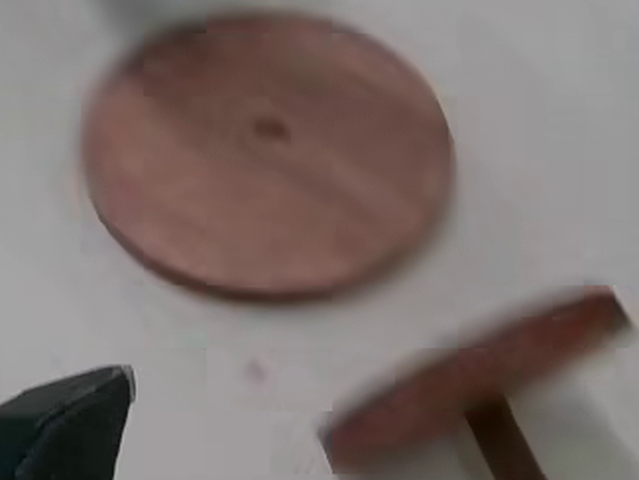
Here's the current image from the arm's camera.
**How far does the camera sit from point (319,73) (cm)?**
31.9 centimetres.

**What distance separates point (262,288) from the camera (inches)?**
10.2 inches.

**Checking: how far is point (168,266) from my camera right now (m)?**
0.262 metres.

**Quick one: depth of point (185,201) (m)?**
0.277 metres.

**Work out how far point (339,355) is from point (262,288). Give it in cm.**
3.4 centimetres.

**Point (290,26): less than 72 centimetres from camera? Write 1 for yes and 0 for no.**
1

